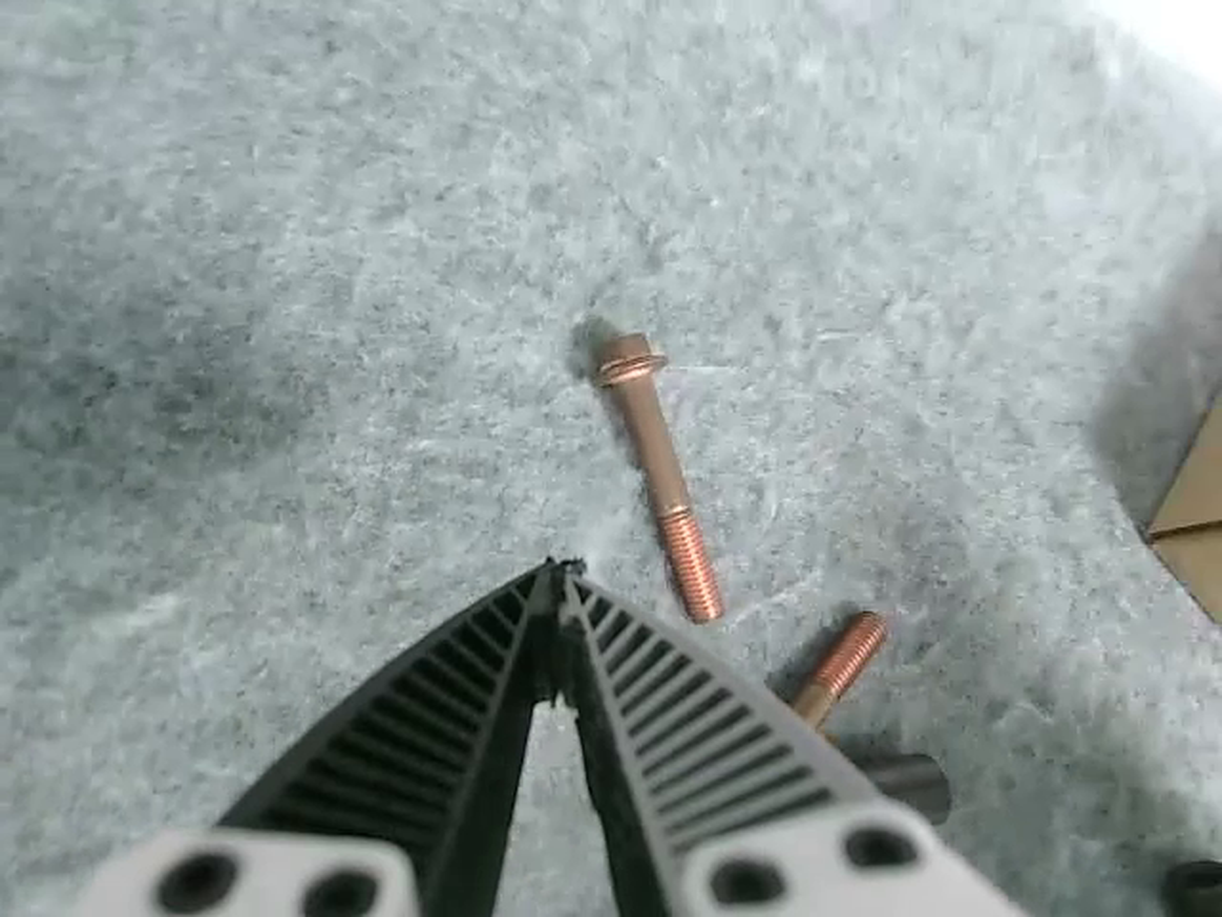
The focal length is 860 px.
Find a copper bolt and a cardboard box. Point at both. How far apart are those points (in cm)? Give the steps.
Copper bolt: pixel (625, 358), depth ≈ 21.6 cm
Cardboard box: pixel (1186, 533), depth ≈ 27.1 cm
Gap in the image plane ≈ 18.4 cm
Depth gap = 27.1 - 21.6 = 5.5 cm
Distance = √(gap in the image plane² + depth gap²) = √(18.4² + 5.5²) = 19.2 cm
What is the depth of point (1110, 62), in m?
0.345
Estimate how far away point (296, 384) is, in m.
0.199
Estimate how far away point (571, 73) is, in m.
0.252
